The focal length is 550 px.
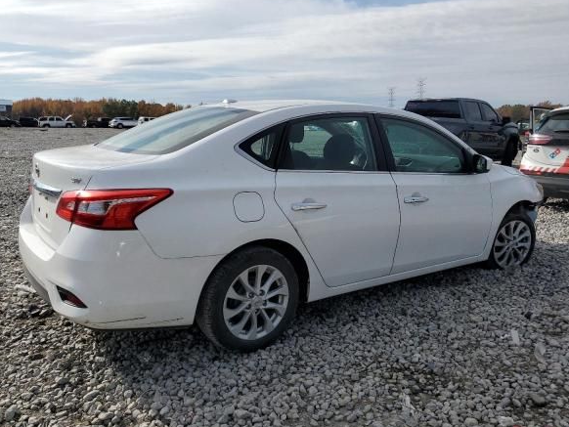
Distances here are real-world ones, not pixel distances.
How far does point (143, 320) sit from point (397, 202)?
2059 mm

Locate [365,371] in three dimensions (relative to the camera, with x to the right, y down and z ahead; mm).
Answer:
(503, 988, 3403)

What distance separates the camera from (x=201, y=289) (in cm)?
329

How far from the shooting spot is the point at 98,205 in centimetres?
299

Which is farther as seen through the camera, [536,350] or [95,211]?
[536,350]

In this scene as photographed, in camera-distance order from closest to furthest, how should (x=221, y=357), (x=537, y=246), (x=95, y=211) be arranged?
(x=95, y=211), (x=221, y=357), (x=537, y=246)

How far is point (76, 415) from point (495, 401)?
2314mm

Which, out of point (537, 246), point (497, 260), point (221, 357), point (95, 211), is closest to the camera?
point (95, 211)

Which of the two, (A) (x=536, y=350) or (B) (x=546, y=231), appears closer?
(A) (x=536, y=350)

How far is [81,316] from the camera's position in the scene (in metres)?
3.08

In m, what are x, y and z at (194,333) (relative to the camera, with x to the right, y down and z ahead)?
(-0.64, 0.85, 3.90)

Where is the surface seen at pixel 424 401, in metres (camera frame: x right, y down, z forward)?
(0.80, 1.07, 3.10)

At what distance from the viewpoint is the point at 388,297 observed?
4612 millimetres

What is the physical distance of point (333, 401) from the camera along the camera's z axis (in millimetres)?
3076

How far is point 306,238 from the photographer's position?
365 cm

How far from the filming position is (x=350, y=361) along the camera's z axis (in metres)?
3.53

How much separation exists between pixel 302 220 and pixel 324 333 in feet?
2.93

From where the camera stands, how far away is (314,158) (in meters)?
3.83

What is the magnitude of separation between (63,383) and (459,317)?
9.36 ft

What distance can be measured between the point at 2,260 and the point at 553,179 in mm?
7325

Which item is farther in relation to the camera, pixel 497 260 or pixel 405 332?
pixel 497 260

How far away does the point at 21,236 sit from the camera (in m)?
3.81

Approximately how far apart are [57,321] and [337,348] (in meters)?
2.07
